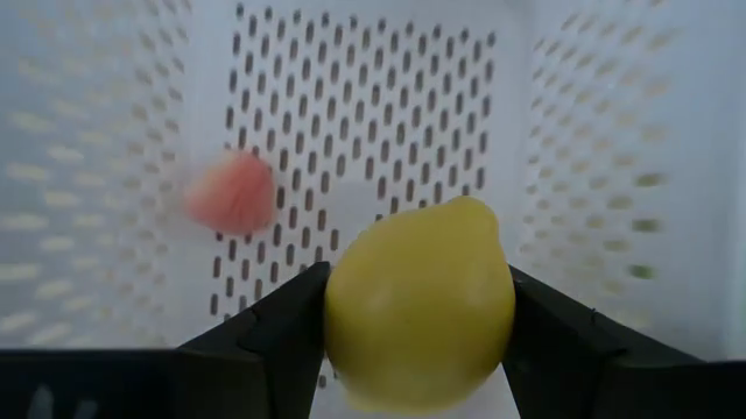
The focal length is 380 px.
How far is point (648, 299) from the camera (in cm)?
9.3
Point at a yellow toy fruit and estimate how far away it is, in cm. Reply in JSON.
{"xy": [421, 292], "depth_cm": 7.5}
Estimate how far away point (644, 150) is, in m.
0.095
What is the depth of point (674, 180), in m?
0.087
